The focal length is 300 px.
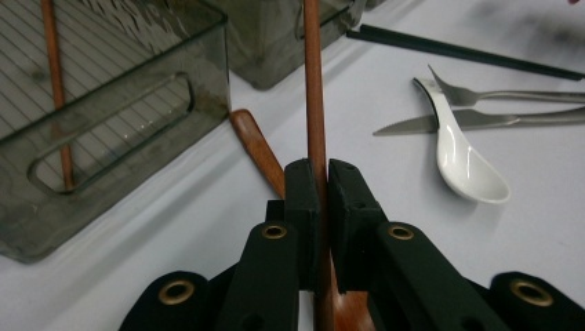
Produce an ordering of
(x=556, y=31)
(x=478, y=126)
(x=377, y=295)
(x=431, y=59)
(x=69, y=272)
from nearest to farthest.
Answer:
(x=377, y=295), (x=69, y=272), (x=478, y=126), (x=431, y=59), (x=556, y=31)

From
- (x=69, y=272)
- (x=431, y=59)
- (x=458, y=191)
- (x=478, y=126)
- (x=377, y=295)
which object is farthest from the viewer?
(x=431, y=59)

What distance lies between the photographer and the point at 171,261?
16.6cm

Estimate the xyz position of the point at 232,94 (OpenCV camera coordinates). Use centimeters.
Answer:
(-4.8, -5.6, 23.7)

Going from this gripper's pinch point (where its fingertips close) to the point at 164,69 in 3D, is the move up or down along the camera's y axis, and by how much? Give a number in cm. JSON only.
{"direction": "up", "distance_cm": 5.4}

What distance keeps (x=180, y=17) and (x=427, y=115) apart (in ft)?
0.66

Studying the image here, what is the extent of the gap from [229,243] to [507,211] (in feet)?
0.62

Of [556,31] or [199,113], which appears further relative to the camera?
[556,31]

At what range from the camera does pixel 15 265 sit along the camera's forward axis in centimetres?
15.6

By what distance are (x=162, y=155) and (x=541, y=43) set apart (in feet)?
1.33

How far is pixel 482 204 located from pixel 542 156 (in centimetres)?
8.3

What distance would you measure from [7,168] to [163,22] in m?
0.14

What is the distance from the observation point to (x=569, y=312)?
0.05 meters

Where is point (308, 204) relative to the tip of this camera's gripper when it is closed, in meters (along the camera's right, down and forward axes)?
(-0.005, 0.003, -0.032)

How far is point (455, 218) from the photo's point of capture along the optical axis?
7.90 inches

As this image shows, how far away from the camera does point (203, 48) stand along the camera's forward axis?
0.16 metres

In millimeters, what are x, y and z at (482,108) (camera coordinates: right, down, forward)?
(167, -50, 261)

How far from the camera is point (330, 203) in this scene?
98mm

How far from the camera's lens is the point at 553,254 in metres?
0.19

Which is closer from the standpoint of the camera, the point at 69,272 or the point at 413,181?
the point at 69,272

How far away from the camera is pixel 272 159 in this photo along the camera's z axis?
8.01 inches

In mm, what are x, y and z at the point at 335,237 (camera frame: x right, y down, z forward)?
(13, 21, 87)

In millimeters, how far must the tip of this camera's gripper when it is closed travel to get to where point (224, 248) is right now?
87

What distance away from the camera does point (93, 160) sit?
0.19 meters

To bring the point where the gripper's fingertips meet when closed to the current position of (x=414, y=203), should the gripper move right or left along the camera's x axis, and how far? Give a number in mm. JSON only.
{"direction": "right", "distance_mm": 73}

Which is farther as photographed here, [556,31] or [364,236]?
[556,31]

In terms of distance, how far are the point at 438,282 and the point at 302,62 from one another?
0.761ft
